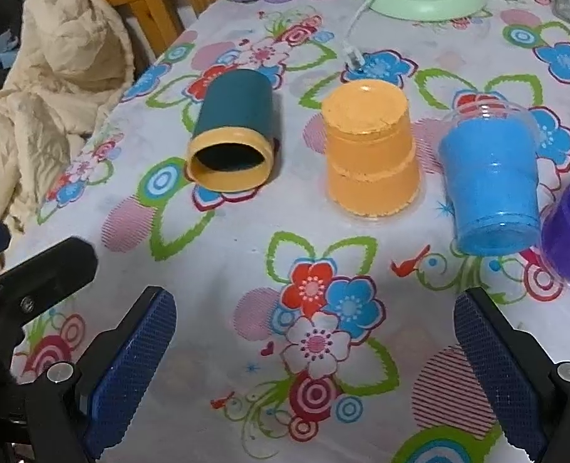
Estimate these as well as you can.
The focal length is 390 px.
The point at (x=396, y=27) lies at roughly 40.6 cm from the camera.
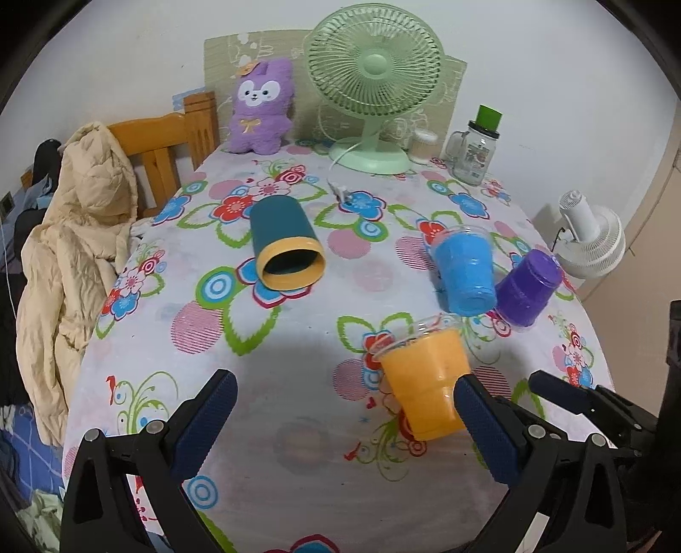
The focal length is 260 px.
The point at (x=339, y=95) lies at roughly 32.5 cm from the camera.
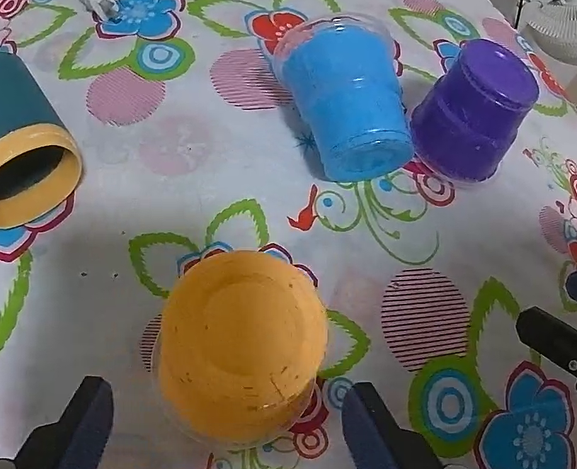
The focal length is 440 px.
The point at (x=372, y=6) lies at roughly 36.2 cm from the camera.
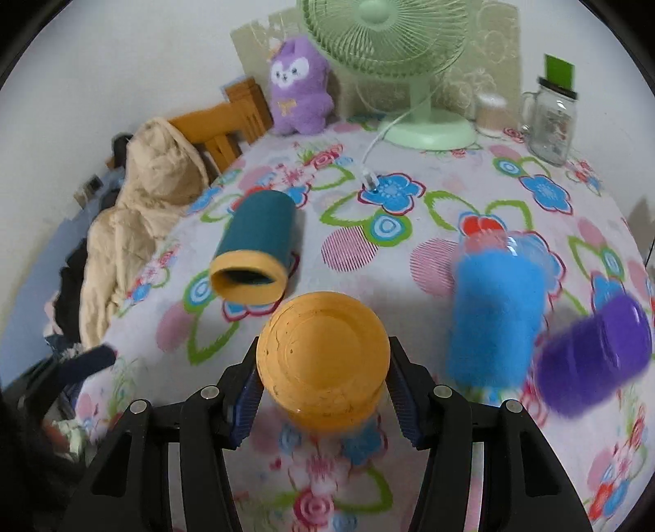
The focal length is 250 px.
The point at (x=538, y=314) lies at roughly 10.5 cm from the camera.
